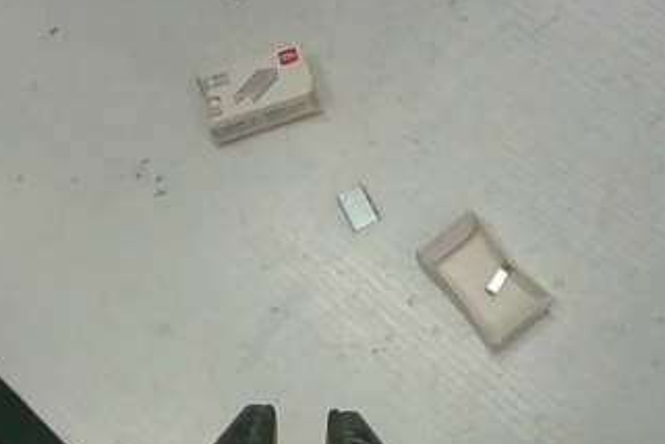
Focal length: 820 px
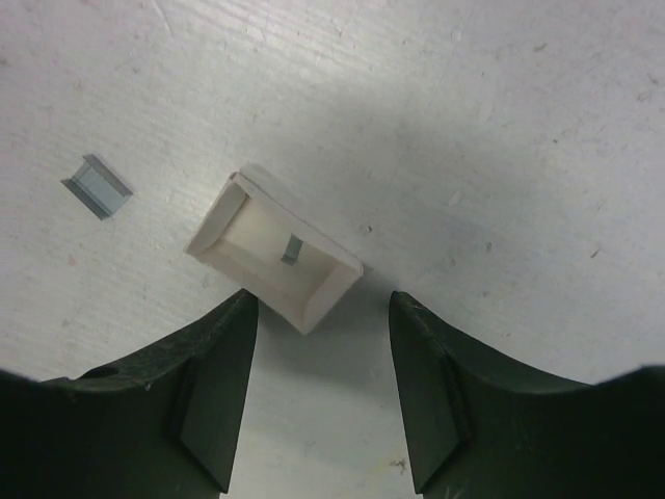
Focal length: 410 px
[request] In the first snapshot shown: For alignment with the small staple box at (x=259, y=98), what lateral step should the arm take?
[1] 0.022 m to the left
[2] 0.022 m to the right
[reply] [1]
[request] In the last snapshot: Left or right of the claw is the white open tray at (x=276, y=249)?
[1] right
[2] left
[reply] [2]
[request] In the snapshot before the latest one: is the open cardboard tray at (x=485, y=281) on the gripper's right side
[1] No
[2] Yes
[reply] [2]
